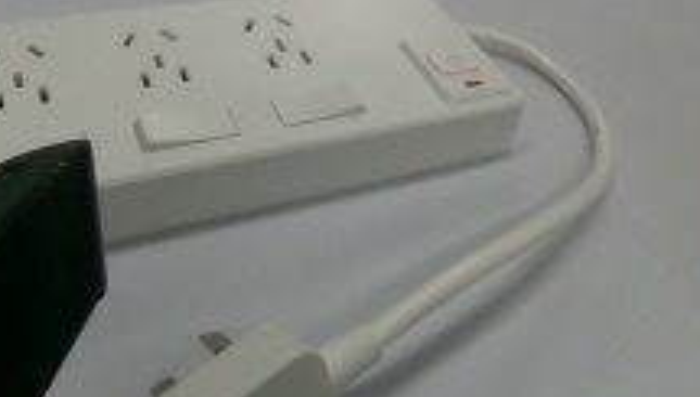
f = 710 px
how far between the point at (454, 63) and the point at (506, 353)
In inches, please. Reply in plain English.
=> Straight-line distance, the point at (454, 63) to the point at (506, 353): 4.1 inches.
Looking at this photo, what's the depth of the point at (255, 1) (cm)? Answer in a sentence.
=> Seen from the camera, the point at (255, 1) lies at a depth of 26.7 centimetres.
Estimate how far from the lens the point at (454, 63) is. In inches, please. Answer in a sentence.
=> From where the picture was taken, the point at (454, 63) is about 10.1 inches away.
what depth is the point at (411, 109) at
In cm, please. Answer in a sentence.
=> Seen from the camera, the point at (411, 109) lies at a depth of 23.7 centimetres.
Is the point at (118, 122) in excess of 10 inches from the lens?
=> No
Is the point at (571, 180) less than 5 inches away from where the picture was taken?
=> No
